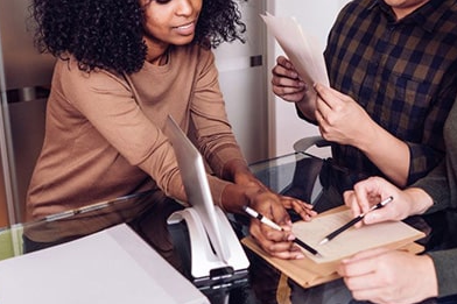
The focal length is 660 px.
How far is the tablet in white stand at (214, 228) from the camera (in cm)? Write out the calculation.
Endpoints: (167, 120), (237, 276)
True span ≈ 29.6 cm
Apparent span = √((237 - 167)² + (276 - 120)²) = 171 px
Distance from the camera = focal length × true span / apparent span = 660 × 29.6 / 171 = 114.2 cm
